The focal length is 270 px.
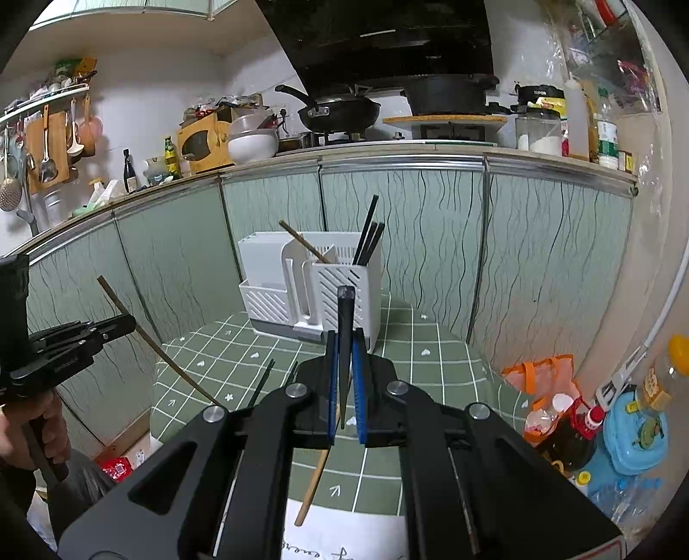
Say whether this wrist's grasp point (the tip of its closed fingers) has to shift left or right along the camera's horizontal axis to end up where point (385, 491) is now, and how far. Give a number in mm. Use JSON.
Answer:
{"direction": "right", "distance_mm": 47}

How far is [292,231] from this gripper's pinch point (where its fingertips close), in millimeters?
250

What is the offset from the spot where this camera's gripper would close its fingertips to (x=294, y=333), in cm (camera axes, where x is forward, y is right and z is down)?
(33.0, -8.6, 6.6)

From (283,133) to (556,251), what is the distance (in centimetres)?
140.3

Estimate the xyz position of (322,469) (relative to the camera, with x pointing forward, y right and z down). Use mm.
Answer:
(250, -23, 228)

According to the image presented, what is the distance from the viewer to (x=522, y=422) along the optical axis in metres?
0.303

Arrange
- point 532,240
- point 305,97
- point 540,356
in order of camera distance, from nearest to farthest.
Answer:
point 532,240
point 540,356
point 305,97

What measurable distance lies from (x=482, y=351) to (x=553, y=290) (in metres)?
0.287

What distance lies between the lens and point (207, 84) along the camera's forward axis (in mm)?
1184

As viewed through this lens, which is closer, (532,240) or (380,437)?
(380,437)

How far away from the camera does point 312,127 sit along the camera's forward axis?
2.958 ft

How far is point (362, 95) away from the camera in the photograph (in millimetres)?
800

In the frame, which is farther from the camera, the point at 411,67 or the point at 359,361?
the point at 411,67

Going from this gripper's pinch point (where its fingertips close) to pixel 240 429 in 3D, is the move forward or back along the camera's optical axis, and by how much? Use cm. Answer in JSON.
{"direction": "back", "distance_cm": 6.3}

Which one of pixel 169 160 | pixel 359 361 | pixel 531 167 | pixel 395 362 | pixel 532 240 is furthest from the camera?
pixel 169 160

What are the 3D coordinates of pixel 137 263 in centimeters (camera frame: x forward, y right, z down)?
(65.4, -64.8, -3.8)

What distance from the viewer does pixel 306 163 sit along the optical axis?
71.9 centimetres

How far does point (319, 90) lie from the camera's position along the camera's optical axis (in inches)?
42.35

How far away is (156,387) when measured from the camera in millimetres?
359

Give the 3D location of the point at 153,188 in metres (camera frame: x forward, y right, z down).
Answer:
(0.663, -0.609, -0.283)

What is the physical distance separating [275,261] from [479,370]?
0.370 meters

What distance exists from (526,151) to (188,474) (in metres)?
0.694

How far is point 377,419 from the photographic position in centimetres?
7.1

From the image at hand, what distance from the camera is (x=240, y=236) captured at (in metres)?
0.977

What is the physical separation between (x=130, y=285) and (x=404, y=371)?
0.811m

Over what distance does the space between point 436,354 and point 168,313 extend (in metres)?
0.853
